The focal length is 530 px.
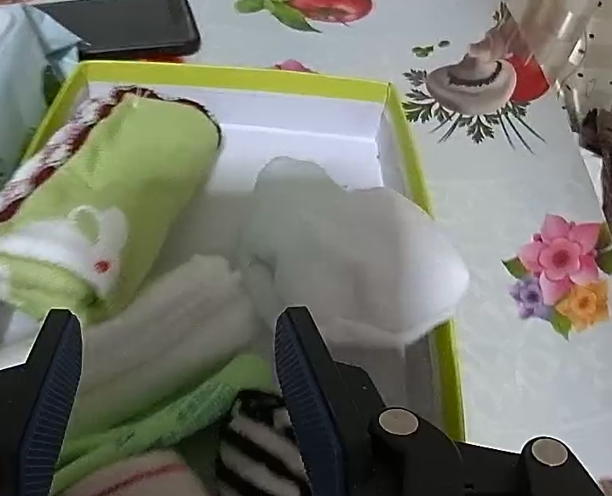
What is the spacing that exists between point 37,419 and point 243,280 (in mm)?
85

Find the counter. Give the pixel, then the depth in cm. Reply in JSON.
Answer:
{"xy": [500, 204], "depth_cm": 23.1}

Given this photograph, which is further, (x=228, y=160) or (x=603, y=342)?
(x=228, y=160)

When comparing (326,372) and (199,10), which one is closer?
(326,372)

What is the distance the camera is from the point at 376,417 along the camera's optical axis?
0.09 meters

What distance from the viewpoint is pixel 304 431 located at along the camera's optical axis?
96 mm

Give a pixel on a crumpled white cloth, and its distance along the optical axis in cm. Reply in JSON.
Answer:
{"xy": [346, 238], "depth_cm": 15.1}

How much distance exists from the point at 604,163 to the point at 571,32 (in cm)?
12.5

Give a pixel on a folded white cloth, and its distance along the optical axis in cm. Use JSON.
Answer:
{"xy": [176, 331], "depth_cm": 14.1}

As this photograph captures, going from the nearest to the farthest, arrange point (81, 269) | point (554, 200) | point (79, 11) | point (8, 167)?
point (81, 269) < point (8, 167) < point (554, 200) < point (79, 11)

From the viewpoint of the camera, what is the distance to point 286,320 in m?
0.11

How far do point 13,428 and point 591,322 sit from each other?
0.20 m

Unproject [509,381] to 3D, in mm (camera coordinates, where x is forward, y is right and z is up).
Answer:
(183, 78, -50)

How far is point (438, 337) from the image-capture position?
16.2cm

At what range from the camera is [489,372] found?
0.18m

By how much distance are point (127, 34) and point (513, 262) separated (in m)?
0.24

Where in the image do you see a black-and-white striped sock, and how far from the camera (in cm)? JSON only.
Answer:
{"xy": [278, 485], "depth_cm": 12.3}

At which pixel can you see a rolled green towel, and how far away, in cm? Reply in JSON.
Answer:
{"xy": [125, 195], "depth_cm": 15.0}

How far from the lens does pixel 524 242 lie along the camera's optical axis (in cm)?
21.8

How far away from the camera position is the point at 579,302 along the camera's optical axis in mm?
194

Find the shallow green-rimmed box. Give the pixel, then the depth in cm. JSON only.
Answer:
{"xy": [389, 118], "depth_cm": 23.4}

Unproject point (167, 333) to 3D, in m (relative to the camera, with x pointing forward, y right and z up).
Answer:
(0.139, -0.037, -0.024)

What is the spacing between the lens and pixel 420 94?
0.28m
